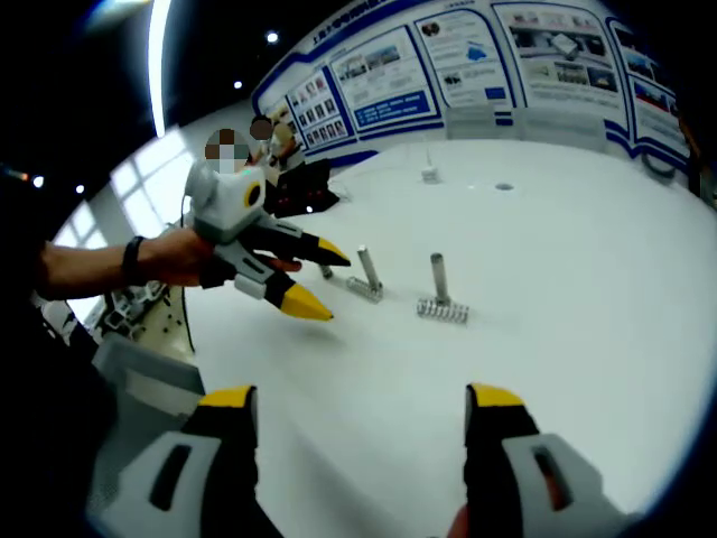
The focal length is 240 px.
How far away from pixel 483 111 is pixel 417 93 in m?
0.739

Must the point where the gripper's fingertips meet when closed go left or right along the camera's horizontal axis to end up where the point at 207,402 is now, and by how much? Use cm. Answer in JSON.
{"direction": "left", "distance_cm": 7.5}

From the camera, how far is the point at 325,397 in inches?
7.48

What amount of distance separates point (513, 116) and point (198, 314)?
1.237 metres

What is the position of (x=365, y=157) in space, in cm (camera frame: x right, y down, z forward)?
(4.5, -157.7, 281.0)

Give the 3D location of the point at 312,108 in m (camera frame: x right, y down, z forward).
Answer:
(-0.717, -2.413, 2.666)

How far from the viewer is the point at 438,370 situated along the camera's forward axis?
0.177 metres

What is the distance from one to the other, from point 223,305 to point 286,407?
0.282 m

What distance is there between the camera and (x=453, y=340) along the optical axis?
194 mm

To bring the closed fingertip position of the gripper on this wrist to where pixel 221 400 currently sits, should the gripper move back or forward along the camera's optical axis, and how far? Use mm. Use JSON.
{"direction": "back", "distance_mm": 40}

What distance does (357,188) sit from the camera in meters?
0.651

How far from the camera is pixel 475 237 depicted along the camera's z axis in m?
0.297

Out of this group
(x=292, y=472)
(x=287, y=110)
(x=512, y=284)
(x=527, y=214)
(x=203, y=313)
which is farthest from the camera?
(x=287, y=110)

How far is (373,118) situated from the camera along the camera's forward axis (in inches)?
89.23

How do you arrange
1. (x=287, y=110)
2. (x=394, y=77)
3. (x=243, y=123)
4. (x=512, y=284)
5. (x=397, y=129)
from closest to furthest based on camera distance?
(x=512, y=284), (x=394, y=77), (x=397, y=129), (x=287, y=110), (x=243, y=123)

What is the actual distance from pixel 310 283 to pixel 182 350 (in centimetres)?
219.8

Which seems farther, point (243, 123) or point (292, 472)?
point (243, 123)

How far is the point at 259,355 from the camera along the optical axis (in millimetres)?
256

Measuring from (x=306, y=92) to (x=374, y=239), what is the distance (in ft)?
11.163

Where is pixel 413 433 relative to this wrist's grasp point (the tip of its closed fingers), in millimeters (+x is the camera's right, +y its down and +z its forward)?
(34, 52, 17)

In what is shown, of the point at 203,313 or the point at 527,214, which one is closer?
the point at 527,214

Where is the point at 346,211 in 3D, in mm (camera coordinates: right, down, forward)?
(-36, -154, 531)

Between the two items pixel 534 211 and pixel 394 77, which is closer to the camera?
pixel 534 211

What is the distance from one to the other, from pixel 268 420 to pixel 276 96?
4313 millimetres

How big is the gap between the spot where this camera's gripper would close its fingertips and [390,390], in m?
0.064

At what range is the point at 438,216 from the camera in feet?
1.224

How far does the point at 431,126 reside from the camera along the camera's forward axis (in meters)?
1.918
